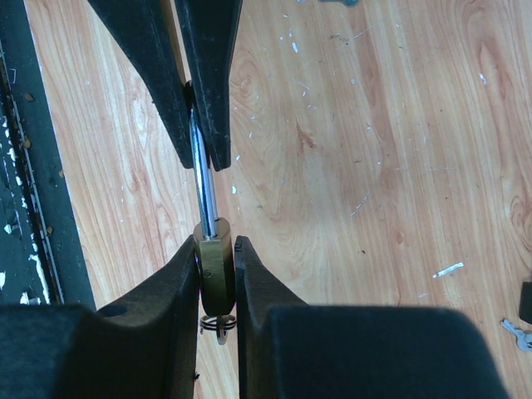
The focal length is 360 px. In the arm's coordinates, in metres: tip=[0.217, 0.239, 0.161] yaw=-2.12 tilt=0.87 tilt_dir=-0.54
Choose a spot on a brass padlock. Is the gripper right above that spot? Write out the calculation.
Brass padlock: at (216, 264)
Going straight down, the gripper lands at: (221, 244)
Gap right in the image ≈ 0.000 m
Gap up in the image ≈ -0.002 m
Image right, in the arm's axes = (cos(yaw), sin(yaw)) = (cos(-2.12), sin(-2.12)) = (-0.522, -0.853)
Image up, in the arm's axes = (-sin(yaw), cos(yaw)) = (0.853, -0.522)
Move = gap right * image right + gap up * image up = 0.000 * (-0.522, -0.853) + (-0.002) * (0.853, -0.522) = (-0.002, 0.001) m
Goal = tip + move = (0.217, 0.239) + (-0.002, 0.001) = (0.215, 0.240) m
Length of the move = sqrt((-0.002)^2 + 0.001^2) = 0.002 m
Lined up (within 0.02 m)? 0.002 < 0.02, so yes
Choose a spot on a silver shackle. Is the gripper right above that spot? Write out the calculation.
Silver shackle: at (202, 187)
Going straight down, the gripper lands at: (221, 244)
Gap right in the image ≈ -0.004 m
Gap up in the image ≈ 0.022 m
Image right, in the arm's axes = (cos(yaw), sin(yaw)) = (cos(-2.12), sin(-2.12)) = (-0.522, -0.853)
Image up, in the arm's axes = (-sin(yaw), cos(yaw)) = (0.853, -0.522)
Move = gap right * image right + gap up * image up = -0.004 * (-0.522, -0.853) + 0.022 * (0.853, -0.522) = (0.021, -0.008) m
Goal = tip + move = (0.217, 0.239) + (0.021, -0.008) = (0.238, 0.231) m
Length of the move = sqrt(0.021^2 + (-0.008)^2) = 0.022 m
Lined up (within 0.02 m)? 0.022 >= 0.02, so no
